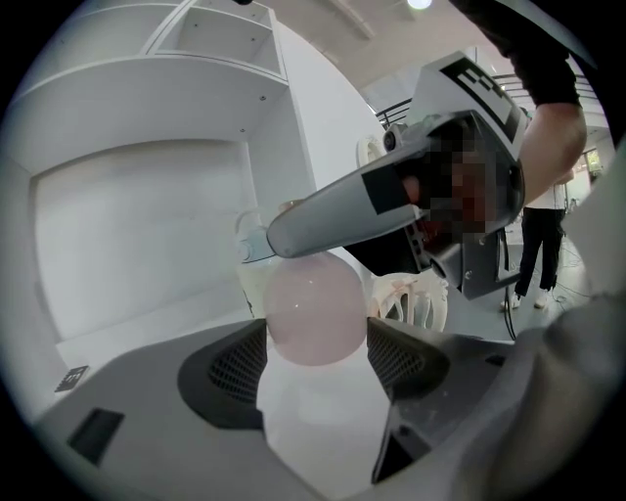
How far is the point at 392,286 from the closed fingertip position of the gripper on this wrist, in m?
0.521

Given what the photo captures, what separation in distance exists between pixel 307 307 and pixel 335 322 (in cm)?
1.8

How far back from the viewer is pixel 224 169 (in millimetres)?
365

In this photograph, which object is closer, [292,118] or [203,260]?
[292,118]

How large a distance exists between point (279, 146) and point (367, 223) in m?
0.333

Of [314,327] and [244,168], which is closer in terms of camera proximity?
[314,327]

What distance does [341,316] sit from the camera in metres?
0.077

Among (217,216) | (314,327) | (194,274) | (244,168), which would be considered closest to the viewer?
(314,327)

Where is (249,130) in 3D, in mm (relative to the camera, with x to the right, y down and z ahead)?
(-189, -343, 338)

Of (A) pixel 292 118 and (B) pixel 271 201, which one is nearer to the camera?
(A) pixel 292 118

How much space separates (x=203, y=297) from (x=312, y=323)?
397 millimetres

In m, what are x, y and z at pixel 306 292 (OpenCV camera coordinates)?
(-0.005, 0.023, 0.076)

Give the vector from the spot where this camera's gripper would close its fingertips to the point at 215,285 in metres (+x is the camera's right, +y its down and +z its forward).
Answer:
(-0.278, 0.045, 0.240)

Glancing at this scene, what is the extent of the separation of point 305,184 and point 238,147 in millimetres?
330

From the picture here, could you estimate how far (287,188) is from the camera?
0.988ft

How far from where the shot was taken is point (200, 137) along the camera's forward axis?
0.290m

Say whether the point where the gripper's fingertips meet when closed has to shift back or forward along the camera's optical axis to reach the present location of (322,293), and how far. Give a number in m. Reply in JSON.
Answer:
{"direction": "back", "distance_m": 0.034}

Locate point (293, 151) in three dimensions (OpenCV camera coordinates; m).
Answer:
(-0.042, -0.194, 0.259)

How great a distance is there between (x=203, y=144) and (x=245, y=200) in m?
0.217

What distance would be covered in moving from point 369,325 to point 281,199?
0.314m

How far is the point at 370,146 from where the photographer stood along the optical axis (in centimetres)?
91.6

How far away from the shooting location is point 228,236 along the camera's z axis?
0.379m

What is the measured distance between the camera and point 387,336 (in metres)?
0.064

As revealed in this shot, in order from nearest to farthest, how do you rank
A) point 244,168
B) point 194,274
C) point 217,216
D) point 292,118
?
1. point 292,118
2. point 194,274
3. point 217,216
4. point 244,168

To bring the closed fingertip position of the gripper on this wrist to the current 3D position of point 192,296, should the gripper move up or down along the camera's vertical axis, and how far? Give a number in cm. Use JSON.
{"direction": "down", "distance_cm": 6.8}

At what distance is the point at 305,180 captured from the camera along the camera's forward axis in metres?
0.256

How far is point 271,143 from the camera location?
305 mm
